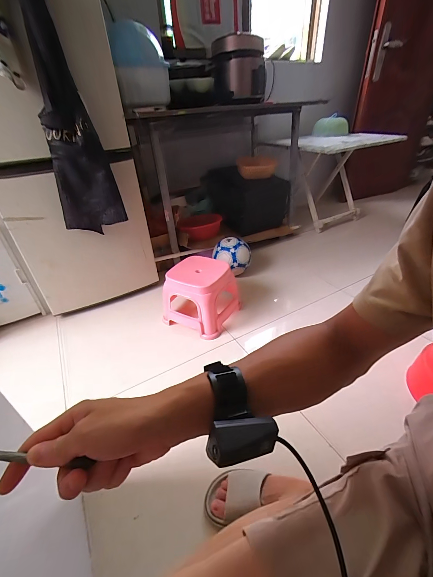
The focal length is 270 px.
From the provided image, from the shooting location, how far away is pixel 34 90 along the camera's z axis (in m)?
0.752

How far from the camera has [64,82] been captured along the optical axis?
821 millimetres

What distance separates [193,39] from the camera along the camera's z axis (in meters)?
1.447

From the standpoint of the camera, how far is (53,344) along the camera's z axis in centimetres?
114.5

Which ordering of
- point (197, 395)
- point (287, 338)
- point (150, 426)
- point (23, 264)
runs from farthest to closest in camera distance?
point (23, 264) → point (287, 338) → point (197, 395) → point (150, 426)

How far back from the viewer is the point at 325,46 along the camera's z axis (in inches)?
81.40

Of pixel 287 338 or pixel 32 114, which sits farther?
pixel 32 114

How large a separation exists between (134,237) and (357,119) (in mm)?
1950

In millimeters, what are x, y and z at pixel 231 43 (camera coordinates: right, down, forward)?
(72, -1134, 1230)

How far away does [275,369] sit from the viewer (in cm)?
30.4

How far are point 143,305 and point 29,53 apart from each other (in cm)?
90.3

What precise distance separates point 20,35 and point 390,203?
2.324m

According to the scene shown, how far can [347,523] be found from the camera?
0.902ft

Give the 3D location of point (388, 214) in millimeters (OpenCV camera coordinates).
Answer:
(1265, -545, 1959)

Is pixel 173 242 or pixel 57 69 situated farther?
pixel 173 242

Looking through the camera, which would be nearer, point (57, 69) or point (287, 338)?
point (287, 338)

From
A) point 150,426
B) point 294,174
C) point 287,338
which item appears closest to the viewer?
point 150,426

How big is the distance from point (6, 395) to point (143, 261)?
0.755 m

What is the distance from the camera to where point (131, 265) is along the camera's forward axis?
1252 millimetres

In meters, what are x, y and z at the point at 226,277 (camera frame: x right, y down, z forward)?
(0.041, -0.045, 1.047)

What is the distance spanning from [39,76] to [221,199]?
0.971 metres

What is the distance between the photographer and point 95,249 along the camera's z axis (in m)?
1.121

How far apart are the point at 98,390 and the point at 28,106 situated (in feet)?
2.990
